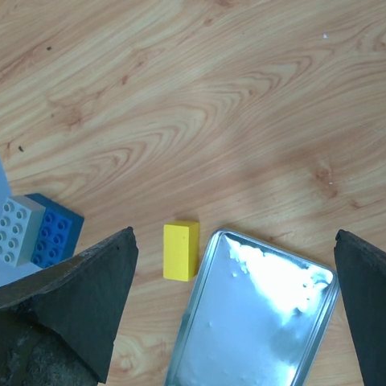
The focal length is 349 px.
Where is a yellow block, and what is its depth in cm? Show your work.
Position in the image: (182, 249)
Opposite edges: (181, 220), (181, 281)
Size in pixels = 281 - 220 = 61 px
Real size ≈ 5.4 cm
Depth = focal length * real size / size in pixels = 349 * 5.4 / 61 = 30.9 cm
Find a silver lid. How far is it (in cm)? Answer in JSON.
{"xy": [253, 313], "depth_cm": 31.8}
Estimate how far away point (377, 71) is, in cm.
27.2
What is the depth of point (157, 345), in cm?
35.2
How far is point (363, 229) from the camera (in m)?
0.29
